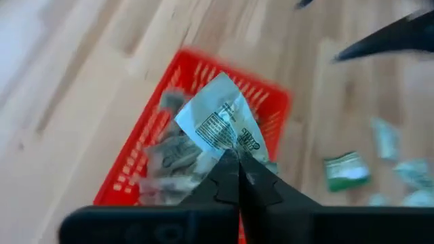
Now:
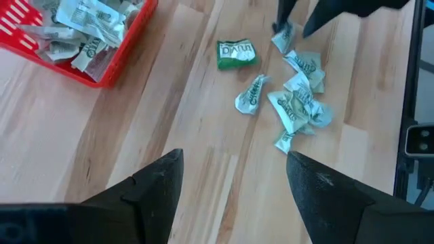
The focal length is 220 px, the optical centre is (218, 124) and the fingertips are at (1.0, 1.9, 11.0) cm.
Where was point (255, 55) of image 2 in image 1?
[368, 172]
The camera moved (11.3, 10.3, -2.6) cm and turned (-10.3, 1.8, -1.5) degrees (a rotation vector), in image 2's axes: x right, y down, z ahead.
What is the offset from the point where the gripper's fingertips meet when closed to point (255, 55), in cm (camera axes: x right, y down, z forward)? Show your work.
Match in image 1: (368, 172)
Lens distortion: small
With the camera's turn undone = (368, 172) rotated by (10.3, -1.8, 1.5) degrees = (354, 135)
Disparity in x = 354 - 255 = 99 px
Pixels from centre = 354 - 218 = 136 px
Depth = (focal length * move right - pixels from centre * move ahead) / disparity = (220 * 11.3 - 136 * (-2.6)) / 99 = (2486 - (-353.6)) / 99 = 2839.6 / 99 = 28.7 cm
Right of the camera = (x - centre x) * depth / focal length = (255 - 218) * 28.7 / 220 = 4.8 cm
Down from the camera = (y - centre y) * depth / focal length = (55 - 124) * 28.7 / 220 = -9.0 cm
From the fingertips = (right, down, depth) - fingertips = (4.8, -9.0, 28.7) - (1.0, 1.9, 11.0) = (3.8, -10.9, 17.7) cm
Between the fingers? no
